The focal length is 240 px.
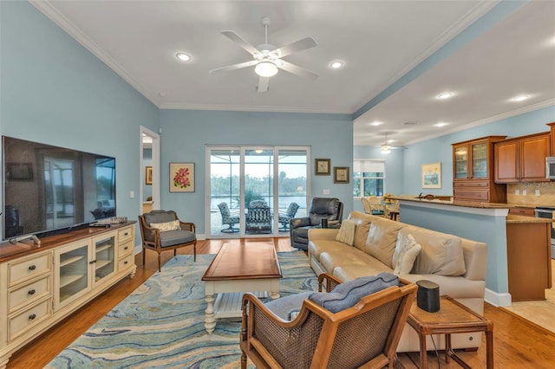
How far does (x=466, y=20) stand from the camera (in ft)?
8.09

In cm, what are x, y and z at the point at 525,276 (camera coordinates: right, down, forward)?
(261, 97, 251)

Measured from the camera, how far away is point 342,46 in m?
3.00

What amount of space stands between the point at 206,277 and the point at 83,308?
153 centimetres

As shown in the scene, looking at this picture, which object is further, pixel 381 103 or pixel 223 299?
pixel 381 103

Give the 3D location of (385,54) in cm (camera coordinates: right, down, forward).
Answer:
(144, -174, 318)

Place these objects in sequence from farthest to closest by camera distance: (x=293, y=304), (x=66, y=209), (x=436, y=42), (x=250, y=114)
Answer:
(x=250, y=114) > (x=436, y=42) > (x=66, y=209) > (x=293, y=304)

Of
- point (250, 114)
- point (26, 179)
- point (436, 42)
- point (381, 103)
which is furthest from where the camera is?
point (250, 114)

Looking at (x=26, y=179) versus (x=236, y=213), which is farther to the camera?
(x=236, y=213)

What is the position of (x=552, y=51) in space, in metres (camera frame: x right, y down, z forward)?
(3.18, -1.54, 2.76)

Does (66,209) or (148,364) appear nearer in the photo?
(148,364)

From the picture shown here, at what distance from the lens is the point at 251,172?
5.64 meters

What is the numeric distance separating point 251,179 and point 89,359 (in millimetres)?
4209

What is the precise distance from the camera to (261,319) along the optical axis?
4.33 ft

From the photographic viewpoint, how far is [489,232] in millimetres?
2473

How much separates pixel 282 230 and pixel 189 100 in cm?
356

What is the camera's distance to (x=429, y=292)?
1.46m

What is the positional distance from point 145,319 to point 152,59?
3.25 metres

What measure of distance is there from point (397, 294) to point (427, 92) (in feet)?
13.1

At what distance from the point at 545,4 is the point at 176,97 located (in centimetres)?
515

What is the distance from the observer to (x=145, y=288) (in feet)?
9.49

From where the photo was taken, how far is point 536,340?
192cm

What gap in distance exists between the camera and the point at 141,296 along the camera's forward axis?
2672 millimetres
